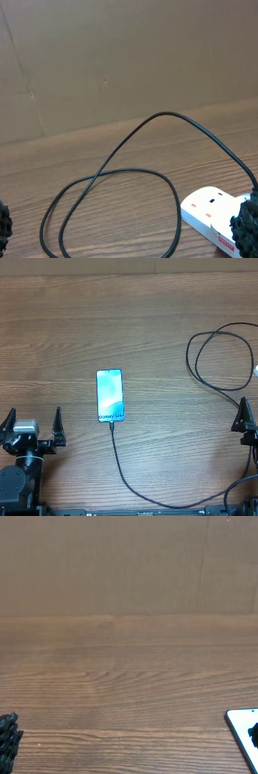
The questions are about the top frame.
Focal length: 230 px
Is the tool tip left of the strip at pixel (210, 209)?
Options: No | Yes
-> Yes
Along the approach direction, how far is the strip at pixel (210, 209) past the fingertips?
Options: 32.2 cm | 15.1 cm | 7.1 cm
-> 15.1 cm
